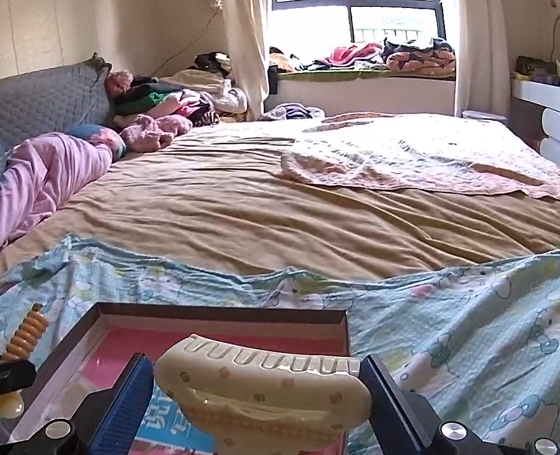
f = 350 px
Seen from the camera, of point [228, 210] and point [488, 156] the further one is point [488, 156].
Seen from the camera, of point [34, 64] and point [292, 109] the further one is point [292, 109].
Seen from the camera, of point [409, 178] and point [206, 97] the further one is point [206, 97].
